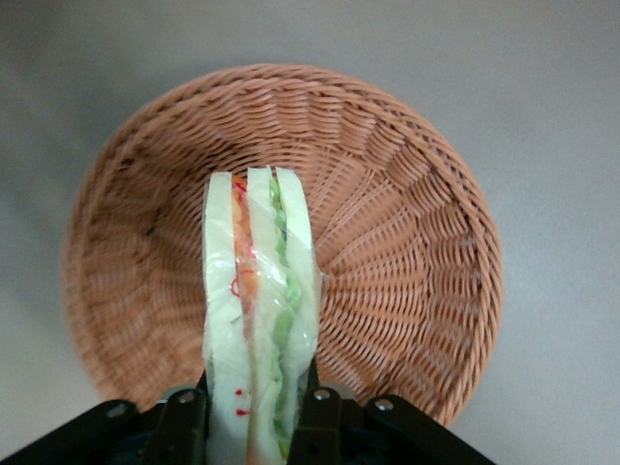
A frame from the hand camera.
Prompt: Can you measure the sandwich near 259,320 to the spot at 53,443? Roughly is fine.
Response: 6 cm

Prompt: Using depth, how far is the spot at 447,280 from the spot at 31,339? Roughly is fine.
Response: 35 cm

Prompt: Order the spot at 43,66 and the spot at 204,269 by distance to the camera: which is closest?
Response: the spot at 204,269

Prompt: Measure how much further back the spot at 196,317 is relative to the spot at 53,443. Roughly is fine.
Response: 20 cm

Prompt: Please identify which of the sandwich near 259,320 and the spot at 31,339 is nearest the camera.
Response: the sandwich near 259,320

